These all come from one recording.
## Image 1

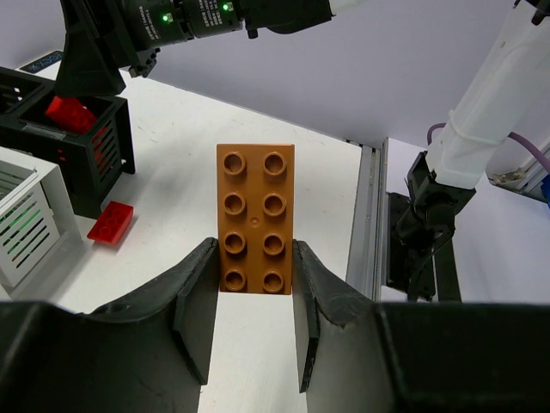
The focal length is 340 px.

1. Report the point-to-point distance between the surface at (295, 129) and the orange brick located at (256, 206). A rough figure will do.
596 mm
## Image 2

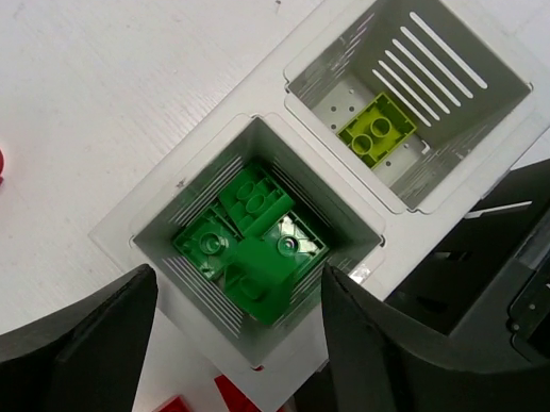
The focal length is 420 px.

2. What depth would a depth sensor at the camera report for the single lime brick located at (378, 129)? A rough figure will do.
277 mm
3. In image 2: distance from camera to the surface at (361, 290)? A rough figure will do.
119 mm
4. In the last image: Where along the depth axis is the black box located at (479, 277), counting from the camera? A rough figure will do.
183 mm
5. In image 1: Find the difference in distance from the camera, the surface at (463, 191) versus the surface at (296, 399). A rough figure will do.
65 mm
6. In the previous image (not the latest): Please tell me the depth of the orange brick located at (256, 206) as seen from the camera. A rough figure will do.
136 mm
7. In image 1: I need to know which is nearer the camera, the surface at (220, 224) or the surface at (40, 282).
the surface at (220, 224)
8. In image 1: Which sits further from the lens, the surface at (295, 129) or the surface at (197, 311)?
the surface at (295, 129)
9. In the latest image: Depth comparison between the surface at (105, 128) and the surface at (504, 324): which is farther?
the surface at (105, 128)
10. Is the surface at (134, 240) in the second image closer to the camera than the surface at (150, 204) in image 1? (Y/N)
Y
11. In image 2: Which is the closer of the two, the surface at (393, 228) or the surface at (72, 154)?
the surface at (393, 228)
